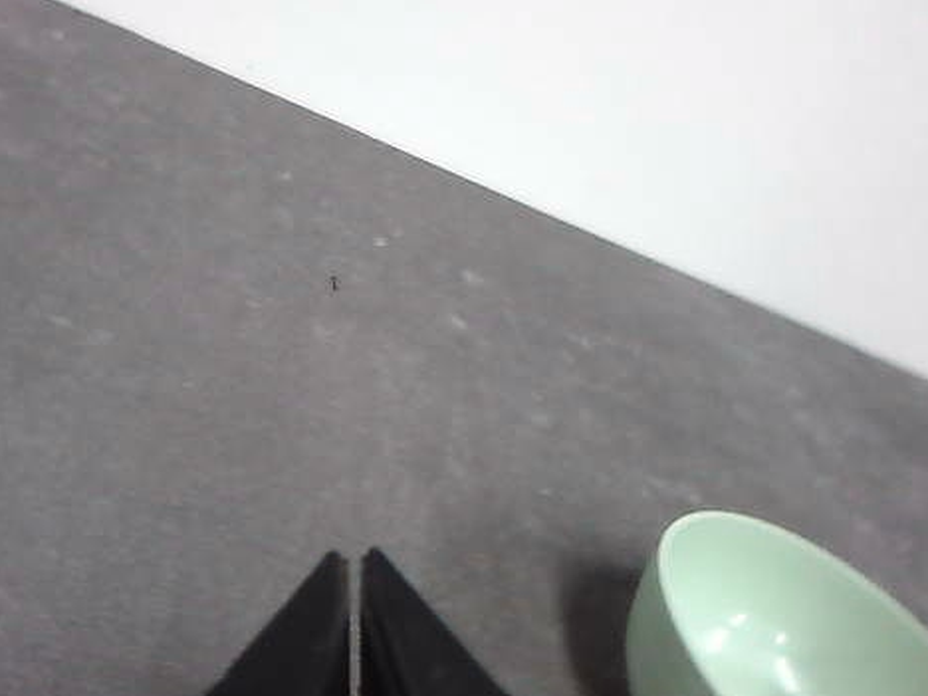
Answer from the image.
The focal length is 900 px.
Query: What is the projected distance from the fingertips to the green bowl @ (788, 689) along the approach direction? No need to be exact.
Result: 17 cm more.
Query: Before approaching the green bowl @ (788, 689), how far must I move horizontally and vertically to be lined up? No need to be exact.
Result: Shift it 16 cm to the right and 16 cm down.
